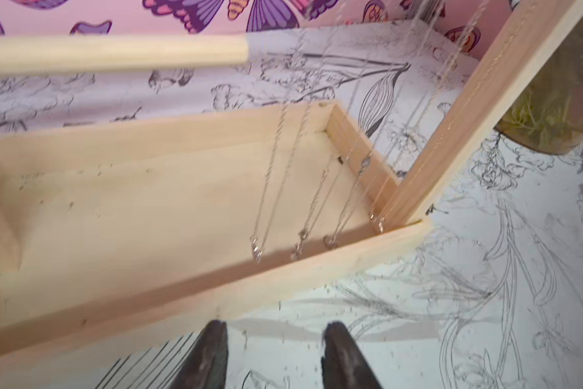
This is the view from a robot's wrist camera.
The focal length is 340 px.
Operator: I want to know how far the pale wooden frame stand at pixel column 39, row 314 is from the camera.
1. 8 in
2. 5 in
3. 12 in
Robot: 1
Operator: Which direction and how far sideways to align the fingertips with the pale wooden frame stand at pixel column 39, row 314?
1. right by 5 in
2. left by 5 in
Robot: 2
